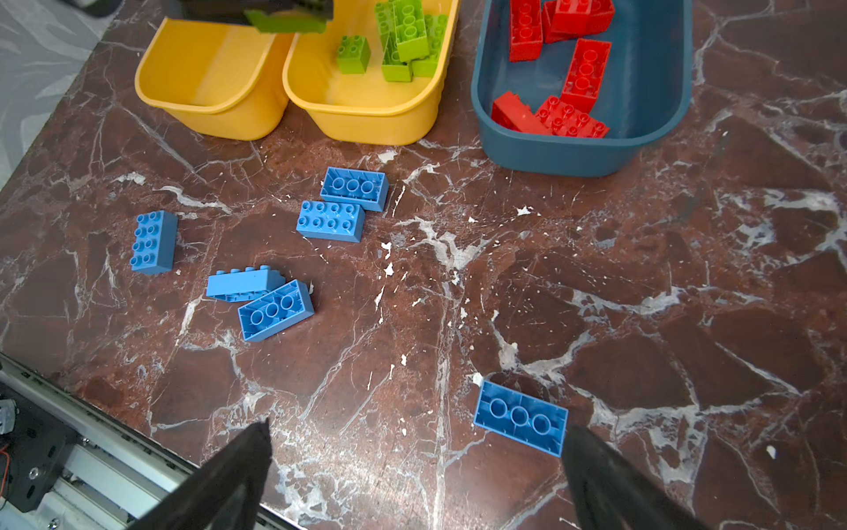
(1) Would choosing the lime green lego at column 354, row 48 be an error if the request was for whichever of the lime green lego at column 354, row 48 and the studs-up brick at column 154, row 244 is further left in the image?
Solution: yes
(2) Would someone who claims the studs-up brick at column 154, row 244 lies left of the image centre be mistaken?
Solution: no
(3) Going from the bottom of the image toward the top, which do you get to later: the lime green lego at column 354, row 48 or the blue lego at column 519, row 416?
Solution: the lime green lego
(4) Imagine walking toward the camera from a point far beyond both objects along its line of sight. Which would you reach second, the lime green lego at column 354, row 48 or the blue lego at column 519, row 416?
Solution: the blue lego
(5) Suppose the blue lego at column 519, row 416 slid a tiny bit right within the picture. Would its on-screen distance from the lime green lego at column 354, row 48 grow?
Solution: yes
